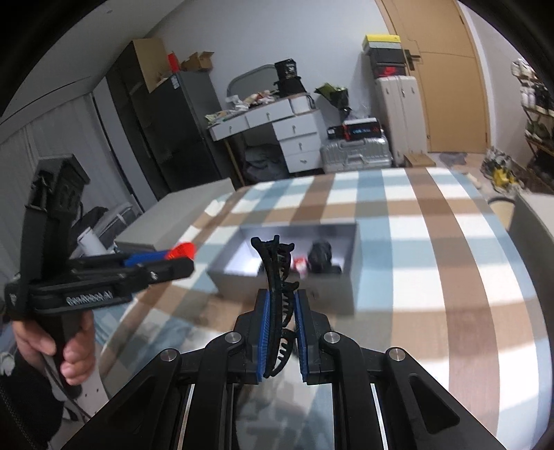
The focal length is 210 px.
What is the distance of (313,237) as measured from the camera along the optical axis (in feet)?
0.953

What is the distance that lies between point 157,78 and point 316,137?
193.9cm

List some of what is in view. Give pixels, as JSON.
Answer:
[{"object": "grey box", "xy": [350, 253]}]

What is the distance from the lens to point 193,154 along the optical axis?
191.4 cm

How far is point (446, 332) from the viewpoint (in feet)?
0.516

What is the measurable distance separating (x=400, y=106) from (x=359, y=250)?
1.446 metres

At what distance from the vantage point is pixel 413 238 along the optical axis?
0.281 m

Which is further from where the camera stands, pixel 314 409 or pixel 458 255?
pixel 458 255

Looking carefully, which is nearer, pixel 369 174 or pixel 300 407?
pixel 300 407

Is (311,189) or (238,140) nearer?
(311,189)

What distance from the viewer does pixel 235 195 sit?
641 millimetres

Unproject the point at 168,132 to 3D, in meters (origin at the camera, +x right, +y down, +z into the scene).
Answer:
(-1.216, -1.147, 1.829)

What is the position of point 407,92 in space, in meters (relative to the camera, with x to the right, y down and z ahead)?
(0.845, -1.002, 1.006)

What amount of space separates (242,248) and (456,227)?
356 mm

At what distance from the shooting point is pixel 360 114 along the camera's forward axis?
4.517 ft

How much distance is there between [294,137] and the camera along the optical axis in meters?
1.570

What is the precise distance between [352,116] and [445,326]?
5.505ft

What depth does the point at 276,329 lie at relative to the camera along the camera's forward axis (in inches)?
4.32
